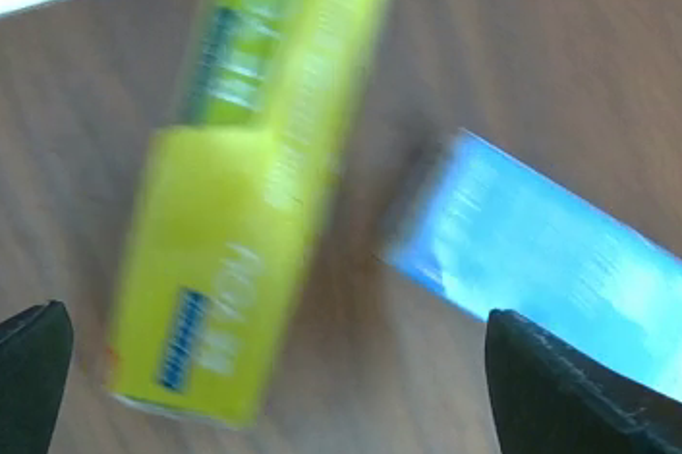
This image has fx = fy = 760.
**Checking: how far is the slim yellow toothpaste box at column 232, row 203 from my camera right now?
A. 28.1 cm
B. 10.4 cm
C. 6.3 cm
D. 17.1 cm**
D

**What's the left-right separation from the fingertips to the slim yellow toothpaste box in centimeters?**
Left 1.0 cm

